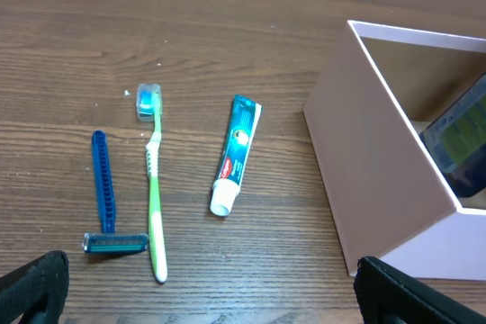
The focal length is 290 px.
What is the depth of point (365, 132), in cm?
21.2
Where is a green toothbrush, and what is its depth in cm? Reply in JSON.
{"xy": [148, 90], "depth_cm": 28.8}
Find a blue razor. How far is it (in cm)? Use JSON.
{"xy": [108, 243], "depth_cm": 18.7}
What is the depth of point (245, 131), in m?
0.269
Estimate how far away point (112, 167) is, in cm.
24.5
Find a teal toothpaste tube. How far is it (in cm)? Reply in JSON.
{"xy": [246, 112], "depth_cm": 29.3}
